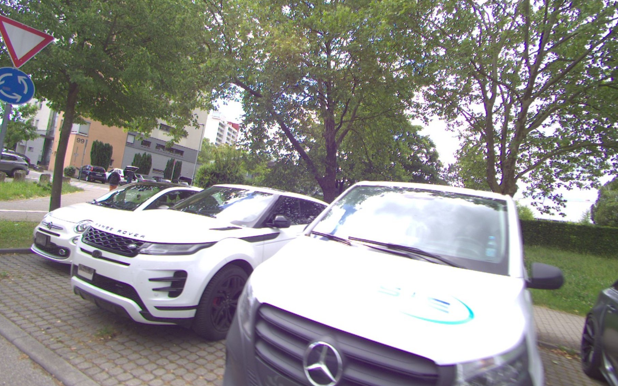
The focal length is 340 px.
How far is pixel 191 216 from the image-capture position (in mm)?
3847

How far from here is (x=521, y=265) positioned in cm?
221

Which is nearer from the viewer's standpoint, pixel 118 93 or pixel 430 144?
pixel 118 93

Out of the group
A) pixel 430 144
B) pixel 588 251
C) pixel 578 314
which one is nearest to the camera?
pixel 578 314

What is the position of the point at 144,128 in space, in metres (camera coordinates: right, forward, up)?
(-7.13, 14.61, 2.67)

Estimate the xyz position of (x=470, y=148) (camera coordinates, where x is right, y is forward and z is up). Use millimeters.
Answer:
(11209, 23519, 2960)

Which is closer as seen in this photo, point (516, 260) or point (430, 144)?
point (516, 260)

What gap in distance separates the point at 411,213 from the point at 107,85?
7.53 meters

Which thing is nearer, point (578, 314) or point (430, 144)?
point (578, 314)

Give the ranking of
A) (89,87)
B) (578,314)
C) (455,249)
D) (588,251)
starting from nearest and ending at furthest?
(455,249) < (89,87) < (578,314) < (588,251)

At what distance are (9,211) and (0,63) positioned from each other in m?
5.01

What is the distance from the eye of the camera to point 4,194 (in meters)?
12.1

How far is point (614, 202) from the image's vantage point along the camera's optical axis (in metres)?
25.7

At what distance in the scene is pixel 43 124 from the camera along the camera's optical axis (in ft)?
155

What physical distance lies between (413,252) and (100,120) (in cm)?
915

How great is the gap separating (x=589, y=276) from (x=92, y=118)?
46.4 feet

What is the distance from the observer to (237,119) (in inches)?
594

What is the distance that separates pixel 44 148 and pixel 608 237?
58.9 meters

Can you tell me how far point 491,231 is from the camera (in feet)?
11.7

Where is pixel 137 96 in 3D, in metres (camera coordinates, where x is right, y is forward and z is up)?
(-4.86, 9.59, 2.62)

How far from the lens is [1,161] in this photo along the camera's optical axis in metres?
22.6

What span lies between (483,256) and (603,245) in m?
18.8

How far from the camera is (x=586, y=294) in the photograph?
770 cm
